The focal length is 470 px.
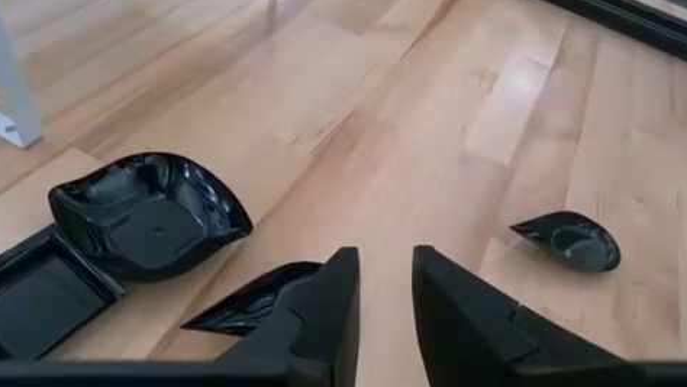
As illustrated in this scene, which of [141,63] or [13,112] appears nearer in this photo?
[13,112]

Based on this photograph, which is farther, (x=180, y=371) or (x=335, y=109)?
(x=335, y=109)

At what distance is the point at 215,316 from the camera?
239 millimetres

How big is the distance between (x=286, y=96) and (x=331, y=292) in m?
0.33

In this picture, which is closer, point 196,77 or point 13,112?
point 13,112

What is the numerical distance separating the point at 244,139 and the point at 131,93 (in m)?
0.10

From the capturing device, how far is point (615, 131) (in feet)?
1.51

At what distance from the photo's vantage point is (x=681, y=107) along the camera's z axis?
52.1 centimetres

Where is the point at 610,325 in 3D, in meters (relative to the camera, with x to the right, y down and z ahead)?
(0.178, 0.088, 0.310)

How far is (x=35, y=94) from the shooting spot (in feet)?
1.11

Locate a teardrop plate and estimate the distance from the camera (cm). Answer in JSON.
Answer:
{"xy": [258, 305], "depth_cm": 25.3}

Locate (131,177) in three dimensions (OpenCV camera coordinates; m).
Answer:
(-0.127, -0.010, 0.281)

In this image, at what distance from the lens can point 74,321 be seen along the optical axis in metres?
0.24

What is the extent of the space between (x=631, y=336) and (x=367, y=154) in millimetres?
221

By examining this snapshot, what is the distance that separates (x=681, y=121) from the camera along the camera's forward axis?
50.4 cm

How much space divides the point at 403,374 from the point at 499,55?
38.0 cm

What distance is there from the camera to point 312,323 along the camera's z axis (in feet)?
0.23

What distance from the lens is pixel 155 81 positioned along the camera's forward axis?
37.3cm
